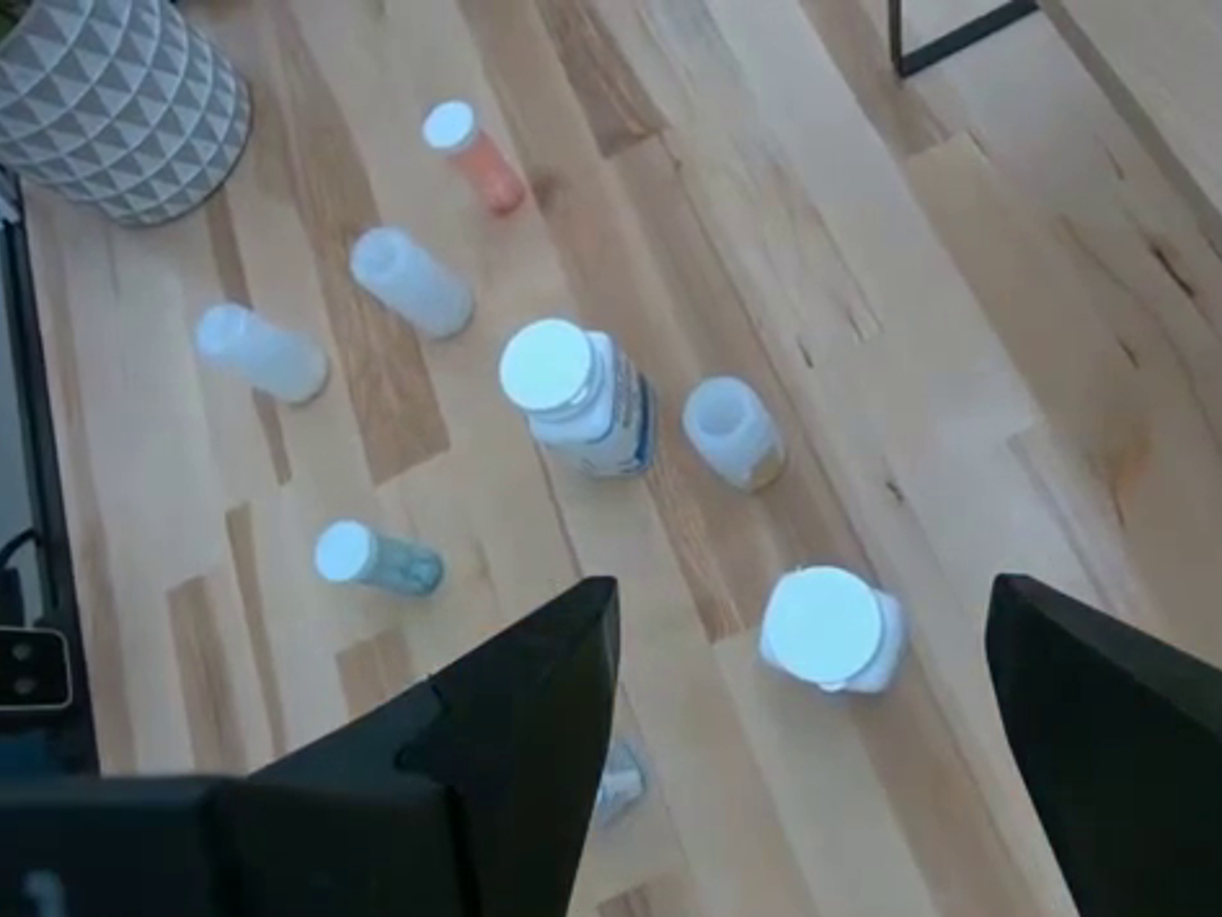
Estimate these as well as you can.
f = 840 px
Q: If a hook dragged the cap seen at (820, 628) horizontally until it reached the nearer side edge of the picture, would it move left or right?
[a] left
[b] right
A: b
Q: If the image is revealed gradually from the bottom up, which of the cap seen at (820, 628) or the slim translucent orange bottle seen at (453, 133) appears last?
[a] the cap
[b] the slim translucent orange bottle
A: b
Q: In a left-right flipped copy of this picture, which side would the cap seen at (820, 628) be on relative to the slim translucent orange bottle seen at (453, 133), left or right?
[a] right
[b] left
A: b
